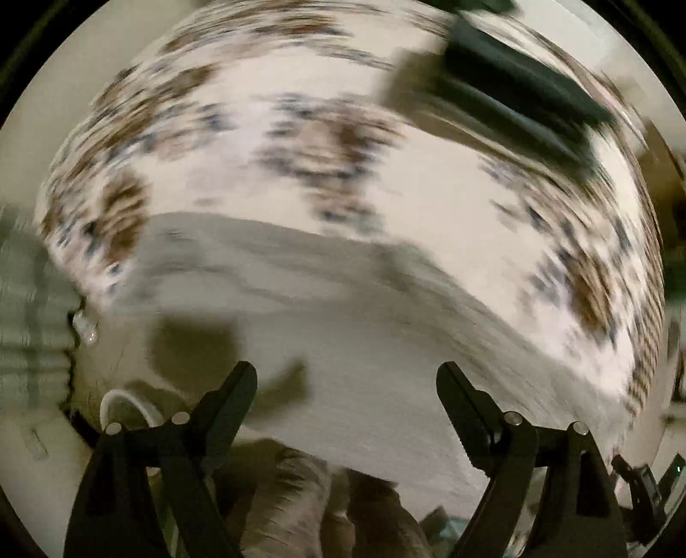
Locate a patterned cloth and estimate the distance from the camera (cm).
(309, 142), 33 cm

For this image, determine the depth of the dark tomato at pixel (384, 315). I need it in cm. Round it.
I can't spot any dark tomato.

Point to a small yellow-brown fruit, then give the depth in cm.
This image doesn't seem to have a small yellow-brown fruit in it.

